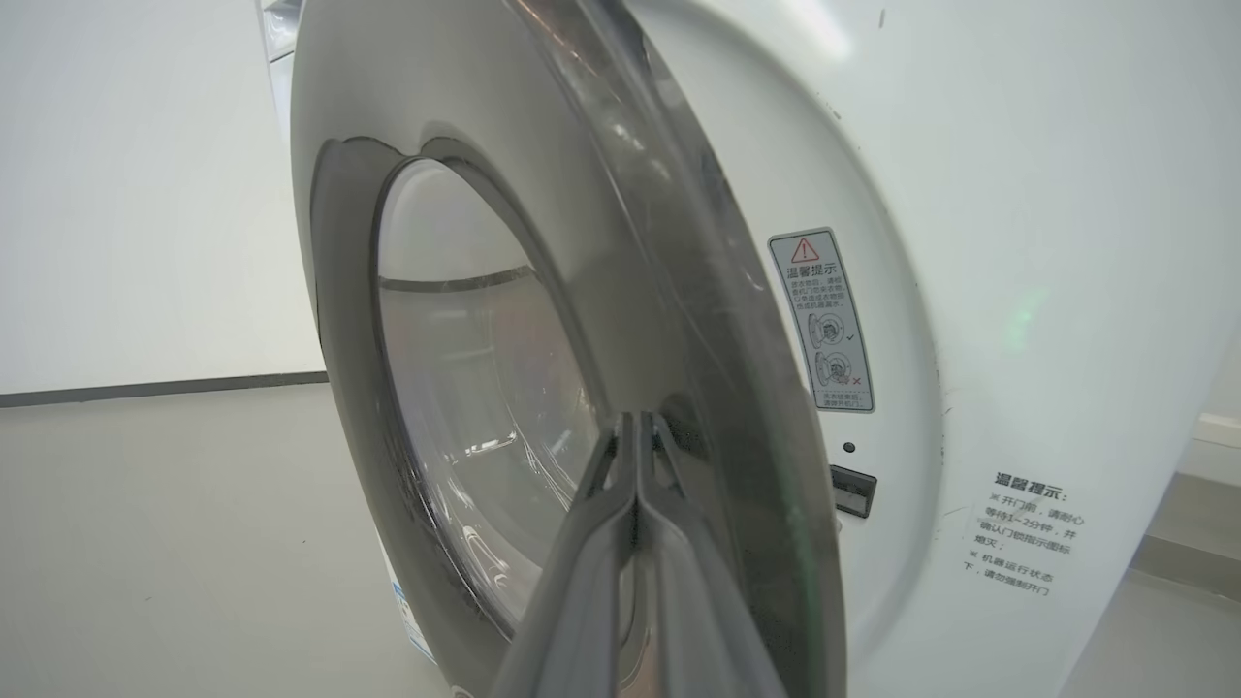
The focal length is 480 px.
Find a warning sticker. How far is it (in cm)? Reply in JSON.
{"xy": [822, 319], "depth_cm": 21.2}
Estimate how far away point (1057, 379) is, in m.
0.155
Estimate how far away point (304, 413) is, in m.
1.385
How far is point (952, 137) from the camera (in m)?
0.153
